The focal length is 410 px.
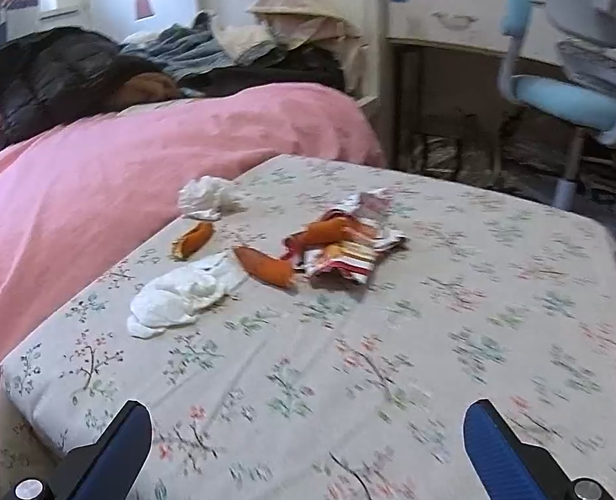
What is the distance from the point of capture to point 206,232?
1.374 feet

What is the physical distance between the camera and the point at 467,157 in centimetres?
143.4

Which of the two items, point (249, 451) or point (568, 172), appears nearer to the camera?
point (249, 451)

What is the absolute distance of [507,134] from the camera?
1.427 metres

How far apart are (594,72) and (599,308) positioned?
2.182 ft

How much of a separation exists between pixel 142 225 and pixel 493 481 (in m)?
0.435

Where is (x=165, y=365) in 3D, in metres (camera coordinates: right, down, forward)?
(-0.103, 0.082, 0.271)

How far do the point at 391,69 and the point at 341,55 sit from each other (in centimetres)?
22.3

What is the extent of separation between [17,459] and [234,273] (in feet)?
0.915

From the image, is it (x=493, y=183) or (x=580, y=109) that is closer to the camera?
(x=580, y=109)

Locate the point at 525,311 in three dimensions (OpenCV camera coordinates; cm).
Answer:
(18.8, 4.9, 31.0)

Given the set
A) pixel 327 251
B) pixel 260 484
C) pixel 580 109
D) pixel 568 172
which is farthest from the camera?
pixel 568 172

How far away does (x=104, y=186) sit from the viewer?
45.6cm

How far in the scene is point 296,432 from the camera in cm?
22.5

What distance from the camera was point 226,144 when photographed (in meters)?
0.591

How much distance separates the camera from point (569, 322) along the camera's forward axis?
0.957 feet

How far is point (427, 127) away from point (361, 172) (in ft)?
3.637

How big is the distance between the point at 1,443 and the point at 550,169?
5.405ft

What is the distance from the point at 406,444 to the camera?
8.41 inches

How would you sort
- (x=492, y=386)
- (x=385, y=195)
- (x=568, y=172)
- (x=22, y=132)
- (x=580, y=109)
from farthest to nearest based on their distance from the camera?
(x=568, y=172), (x=22, y=132), (x=580, y=109), (x=385, y=195), (x=492, y=386)

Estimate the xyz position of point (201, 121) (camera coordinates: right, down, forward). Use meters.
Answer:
(-0.173, -0.215, 0.630)

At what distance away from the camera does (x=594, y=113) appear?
2.157 feet
